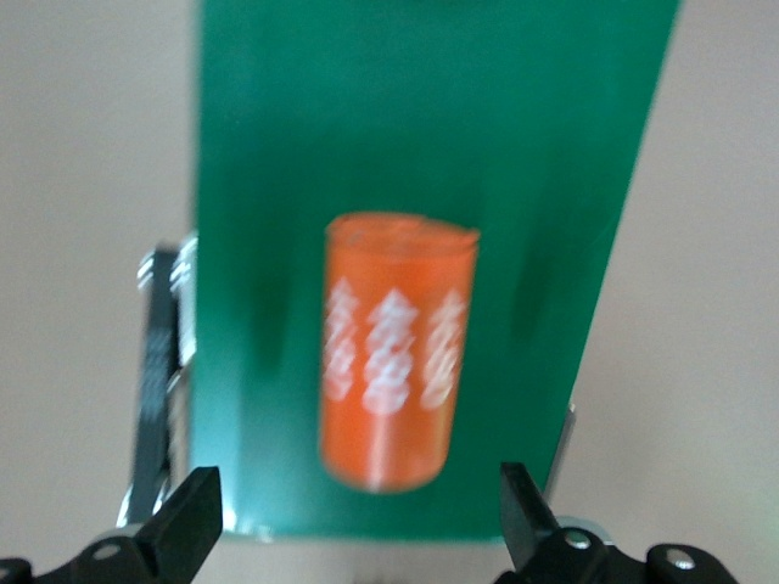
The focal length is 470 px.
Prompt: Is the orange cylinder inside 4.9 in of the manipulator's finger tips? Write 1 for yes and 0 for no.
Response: 1

